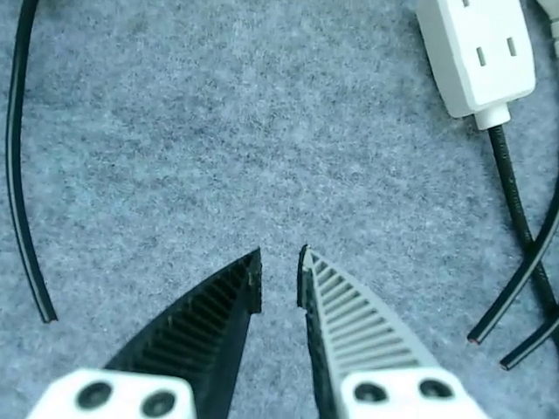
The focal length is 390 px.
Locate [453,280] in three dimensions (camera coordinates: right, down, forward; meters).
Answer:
(0.072, 0.029, 0.162)

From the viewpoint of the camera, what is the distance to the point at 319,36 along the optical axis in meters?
0.158

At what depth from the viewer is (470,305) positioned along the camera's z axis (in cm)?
16.3

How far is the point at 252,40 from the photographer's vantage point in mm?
157

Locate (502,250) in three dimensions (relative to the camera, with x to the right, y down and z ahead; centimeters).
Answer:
(9.2, 1.6, 16.2)

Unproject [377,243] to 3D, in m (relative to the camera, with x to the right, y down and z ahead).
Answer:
(0.040, 0.014, 0.161)

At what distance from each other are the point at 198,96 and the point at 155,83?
18mm

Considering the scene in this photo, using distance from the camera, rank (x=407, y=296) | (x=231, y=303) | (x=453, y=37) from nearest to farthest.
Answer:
(x=231, y=303) → (x=453, y=37) → (x=407, y=296)

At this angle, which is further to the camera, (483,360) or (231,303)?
(483,360)

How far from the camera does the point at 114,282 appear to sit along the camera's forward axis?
0.159 metres

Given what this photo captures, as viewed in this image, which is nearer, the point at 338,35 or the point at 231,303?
the point at 231,303

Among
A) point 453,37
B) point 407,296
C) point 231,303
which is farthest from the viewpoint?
point 407,296

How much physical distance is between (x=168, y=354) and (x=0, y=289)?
0.112 m

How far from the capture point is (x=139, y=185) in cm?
15.8

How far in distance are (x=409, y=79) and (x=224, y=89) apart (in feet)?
0.243

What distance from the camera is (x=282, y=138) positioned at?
0.520 feet

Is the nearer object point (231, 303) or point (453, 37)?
point (231, 303)

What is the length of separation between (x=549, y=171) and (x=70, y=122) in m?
0.194

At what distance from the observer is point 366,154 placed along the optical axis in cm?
16.0

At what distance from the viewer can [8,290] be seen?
158mm

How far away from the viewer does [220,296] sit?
108 millimetres

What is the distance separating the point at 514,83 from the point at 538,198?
0.164 feet
